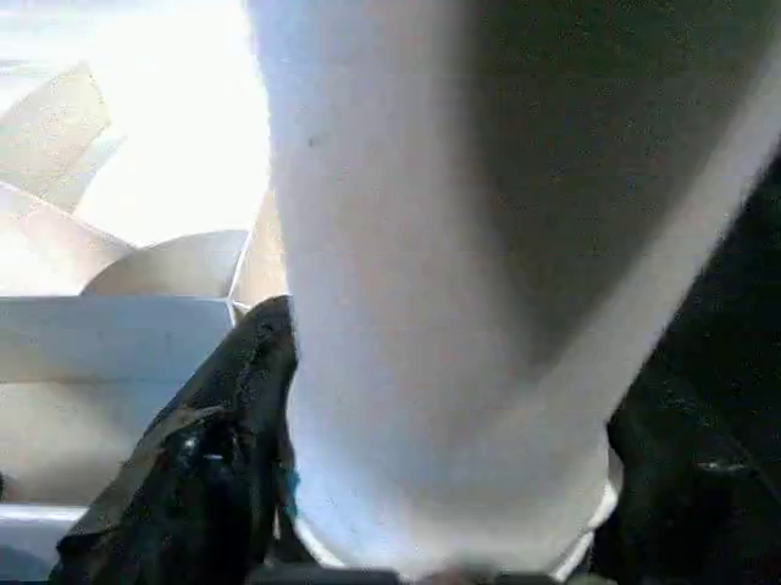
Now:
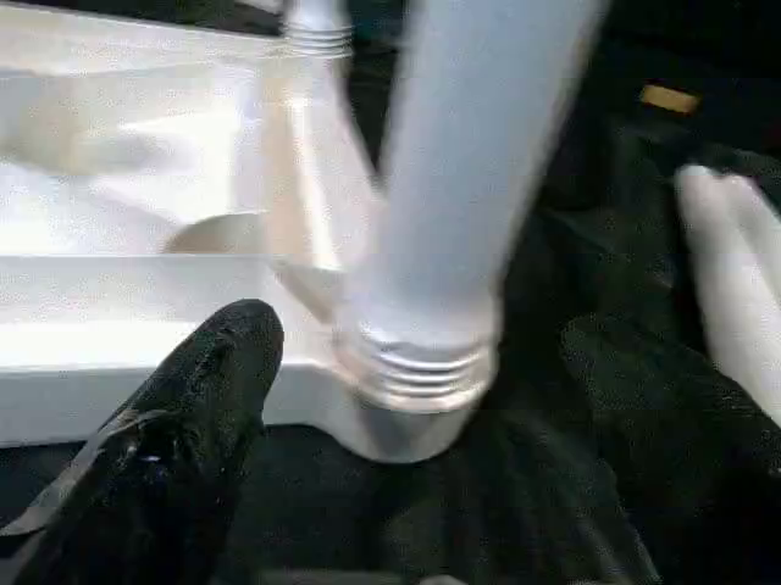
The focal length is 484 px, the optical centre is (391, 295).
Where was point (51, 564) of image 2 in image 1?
on the gripper
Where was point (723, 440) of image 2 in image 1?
on the gripper
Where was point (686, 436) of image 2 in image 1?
on the gripper
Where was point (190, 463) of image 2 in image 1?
on the gripper
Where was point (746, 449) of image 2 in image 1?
on the gripper
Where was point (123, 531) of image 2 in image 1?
on the gripper
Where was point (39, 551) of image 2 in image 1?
on the gripper
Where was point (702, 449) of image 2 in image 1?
on the gripper
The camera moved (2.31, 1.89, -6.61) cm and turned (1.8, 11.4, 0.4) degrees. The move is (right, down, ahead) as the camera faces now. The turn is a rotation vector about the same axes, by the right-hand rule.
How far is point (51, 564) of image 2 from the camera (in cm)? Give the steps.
Same point in image 1: it moves with the camera, so can't triangulate
Depth ≈ 4.8 cm
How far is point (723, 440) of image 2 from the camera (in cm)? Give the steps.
Same point in image 1: it moves with the camera, so can't triangulate
Depth ≈ 6.3 cm
